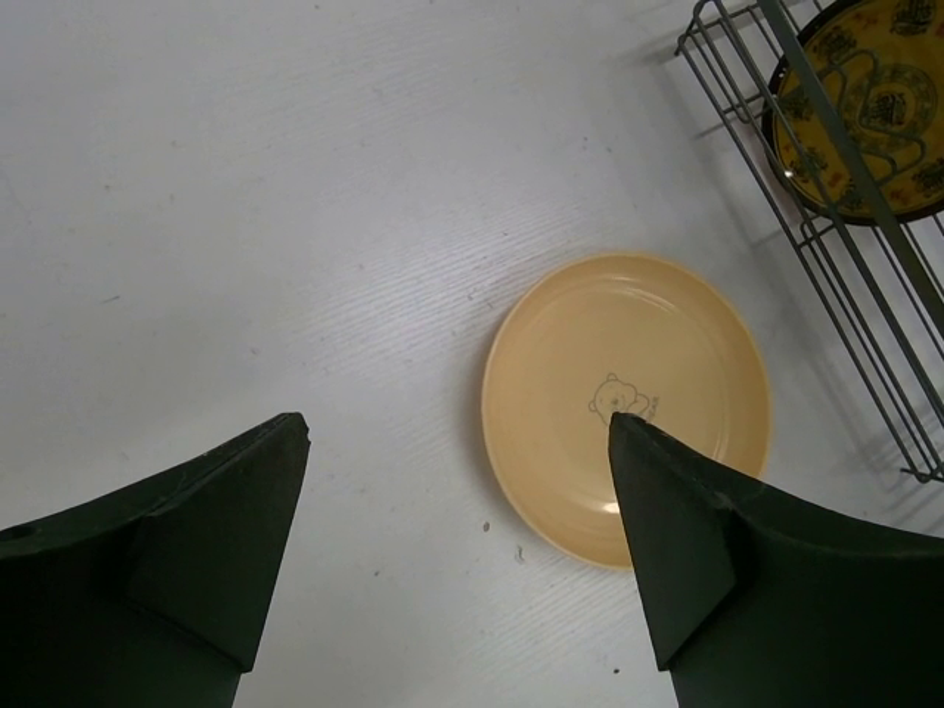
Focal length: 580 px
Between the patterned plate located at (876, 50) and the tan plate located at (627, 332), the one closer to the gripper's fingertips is the tan plate.
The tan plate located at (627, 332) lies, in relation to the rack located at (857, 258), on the left side of it in the image.
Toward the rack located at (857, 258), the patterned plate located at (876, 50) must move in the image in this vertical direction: down.
